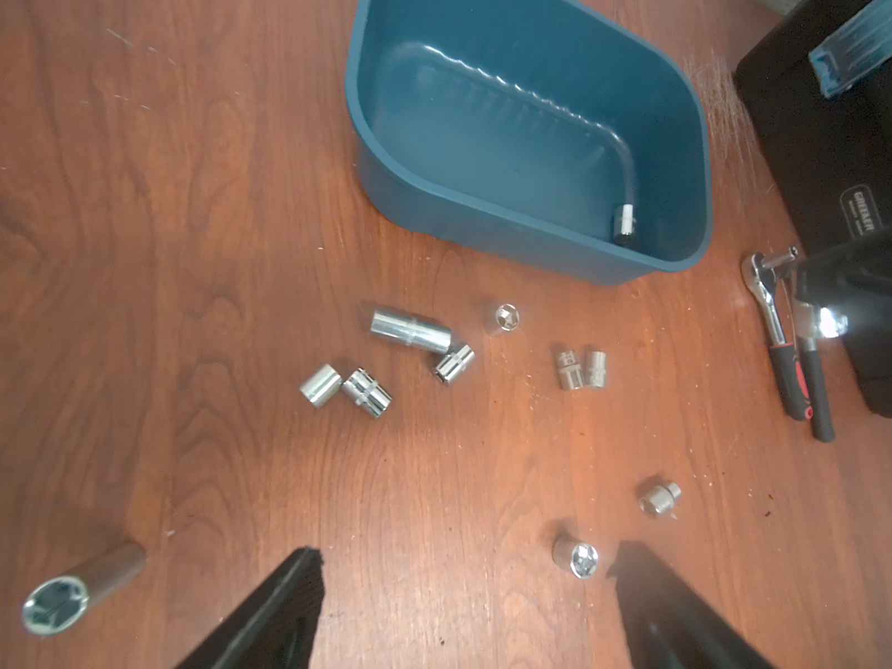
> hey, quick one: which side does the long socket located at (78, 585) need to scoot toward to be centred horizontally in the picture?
right
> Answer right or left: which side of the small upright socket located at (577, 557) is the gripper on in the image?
left
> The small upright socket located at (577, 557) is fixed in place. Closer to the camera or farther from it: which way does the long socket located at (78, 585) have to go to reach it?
farther
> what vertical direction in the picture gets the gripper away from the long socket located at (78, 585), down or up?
up
